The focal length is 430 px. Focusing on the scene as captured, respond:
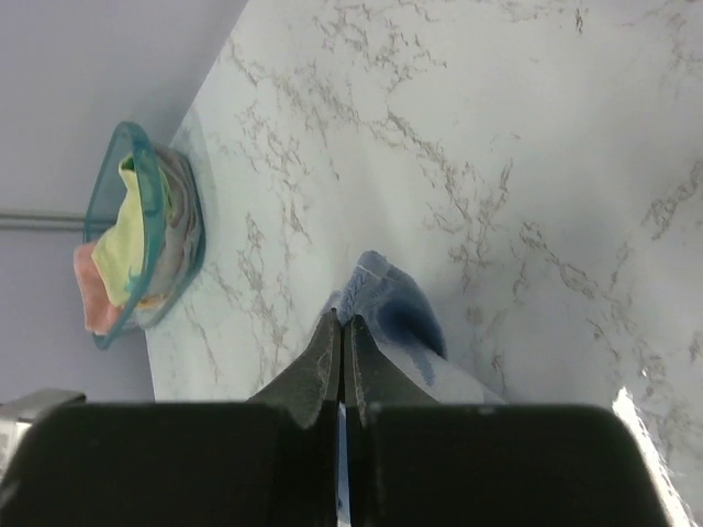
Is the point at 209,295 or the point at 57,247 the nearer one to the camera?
the point at 209,295

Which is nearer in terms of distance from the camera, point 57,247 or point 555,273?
point 555,273

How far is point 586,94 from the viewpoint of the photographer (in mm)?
222

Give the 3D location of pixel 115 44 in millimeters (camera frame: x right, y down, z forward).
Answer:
(-277, -261, 505)

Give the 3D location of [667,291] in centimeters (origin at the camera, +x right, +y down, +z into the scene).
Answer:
(14.7, 1.3, 19.7)

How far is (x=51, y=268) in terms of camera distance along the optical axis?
30.76 inches

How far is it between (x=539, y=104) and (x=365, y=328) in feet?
0.61

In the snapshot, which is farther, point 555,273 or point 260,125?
point 260,125

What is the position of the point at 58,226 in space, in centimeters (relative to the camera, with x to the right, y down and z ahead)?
(-55.0, -7.2, 80.5)

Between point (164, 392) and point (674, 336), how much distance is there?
0.72 meters

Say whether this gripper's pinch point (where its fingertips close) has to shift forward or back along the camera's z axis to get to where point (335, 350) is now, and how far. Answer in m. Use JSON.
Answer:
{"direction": "back", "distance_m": 0.040}

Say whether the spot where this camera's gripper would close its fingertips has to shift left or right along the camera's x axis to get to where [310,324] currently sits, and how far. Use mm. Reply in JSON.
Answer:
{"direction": "left", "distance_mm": 35}

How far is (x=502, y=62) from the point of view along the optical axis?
25.6 centimetres

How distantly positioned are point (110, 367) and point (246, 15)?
0.64 m

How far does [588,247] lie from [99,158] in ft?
2.35

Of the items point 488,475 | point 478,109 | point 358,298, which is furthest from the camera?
point 478,109

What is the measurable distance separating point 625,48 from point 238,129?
400mm

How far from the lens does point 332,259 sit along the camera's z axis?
0.38m

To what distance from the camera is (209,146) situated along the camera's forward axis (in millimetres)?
566

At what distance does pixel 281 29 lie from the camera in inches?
17.09

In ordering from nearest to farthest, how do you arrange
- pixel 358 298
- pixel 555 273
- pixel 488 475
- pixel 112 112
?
pixel 488 475 → pixel 358 298 → pixel 555 273 → pixel 112 112

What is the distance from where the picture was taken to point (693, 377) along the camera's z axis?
19.1 cm

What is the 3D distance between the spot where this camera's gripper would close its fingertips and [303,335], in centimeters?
27.1

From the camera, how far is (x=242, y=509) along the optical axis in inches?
1.18

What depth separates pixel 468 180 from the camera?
27.5cm

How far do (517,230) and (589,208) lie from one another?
4.0 cm

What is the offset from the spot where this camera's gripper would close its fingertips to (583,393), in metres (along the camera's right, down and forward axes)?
(0.126, 0.047, 0.076)
